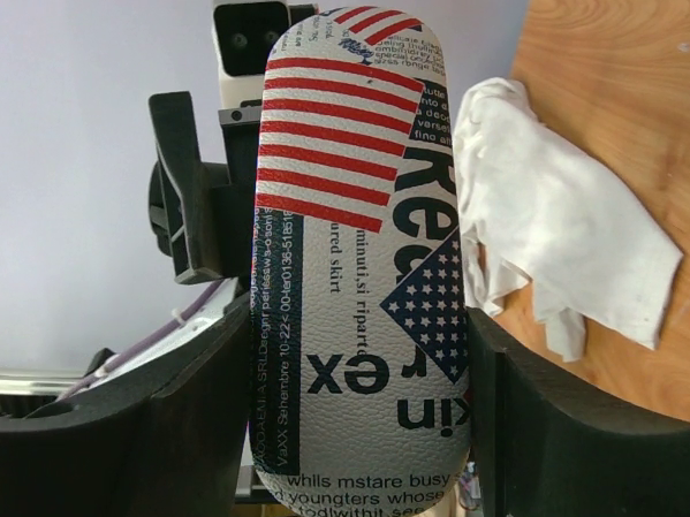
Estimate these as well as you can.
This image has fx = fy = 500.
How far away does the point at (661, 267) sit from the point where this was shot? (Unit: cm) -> 30.5cm
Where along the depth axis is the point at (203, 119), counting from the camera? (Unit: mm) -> 665mm
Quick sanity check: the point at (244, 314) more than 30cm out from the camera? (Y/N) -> N
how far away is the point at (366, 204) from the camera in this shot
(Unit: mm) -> 137mm
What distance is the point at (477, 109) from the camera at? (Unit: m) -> 0.562m
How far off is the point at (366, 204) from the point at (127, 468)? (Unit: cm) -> 8.7cm
